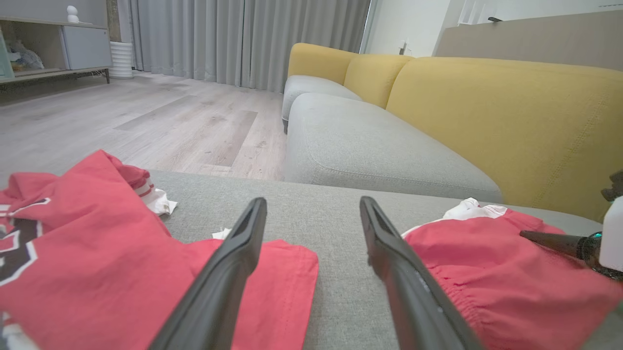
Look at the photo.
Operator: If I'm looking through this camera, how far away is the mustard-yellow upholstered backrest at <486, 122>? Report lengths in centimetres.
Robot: The camera is 76 cm from the mustard-yellow upholstered backrest at <486, 122>.
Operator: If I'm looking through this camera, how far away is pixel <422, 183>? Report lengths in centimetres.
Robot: The camera is 56 cm from pixel <422, 183>.
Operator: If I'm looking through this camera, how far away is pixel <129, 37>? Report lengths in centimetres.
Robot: The camera is 273 cm from pixel <129, 37>.
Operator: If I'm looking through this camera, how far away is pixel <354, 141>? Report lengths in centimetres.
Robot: The camera is 65 cm from pixel <354, 141>.
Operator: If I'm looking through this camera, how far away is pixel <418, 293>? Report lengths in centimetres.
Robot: The camera is 6 cm from pixel <418, 293>.
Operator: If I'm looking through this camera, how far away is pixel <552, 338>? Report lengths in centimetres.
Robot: The camera is 14 cm from pixel <552, 338>.
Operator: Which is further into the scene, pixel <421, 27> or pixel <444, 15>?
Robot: Pixel <421, 27> is more distant.
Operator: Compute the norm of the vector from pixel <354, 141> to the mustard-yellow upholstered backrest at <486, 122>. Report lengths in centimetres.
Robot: Best guess: 48 cm.
